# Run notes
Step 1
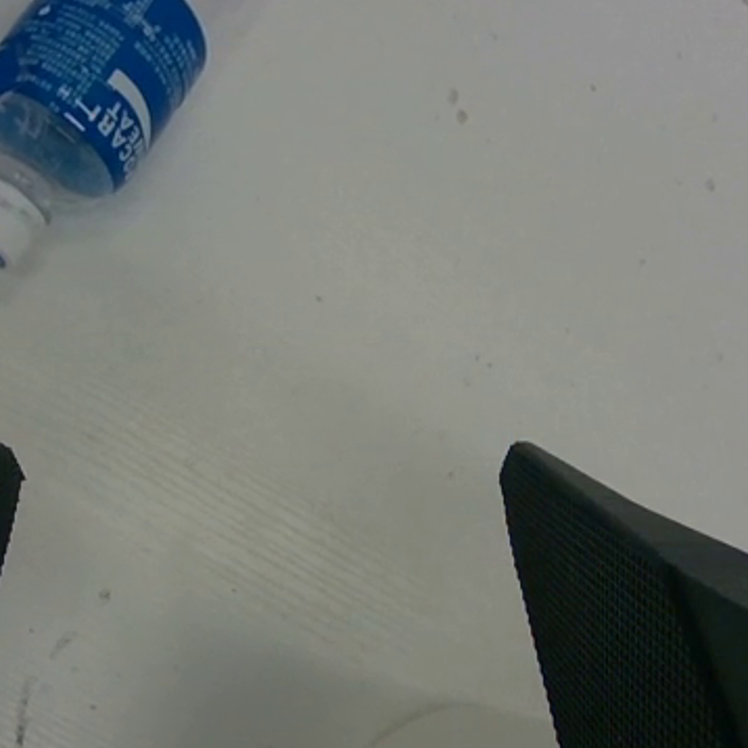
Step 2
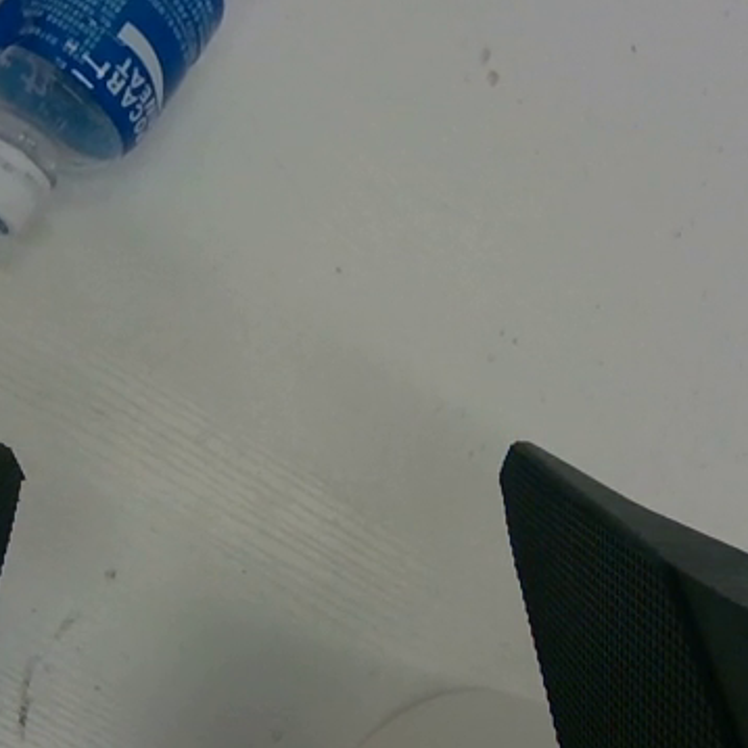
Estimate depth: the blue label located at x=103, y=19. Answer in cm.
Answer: approx. 25.2 cm
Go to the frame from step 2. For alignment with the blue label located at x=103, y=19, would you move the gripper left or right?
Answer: left
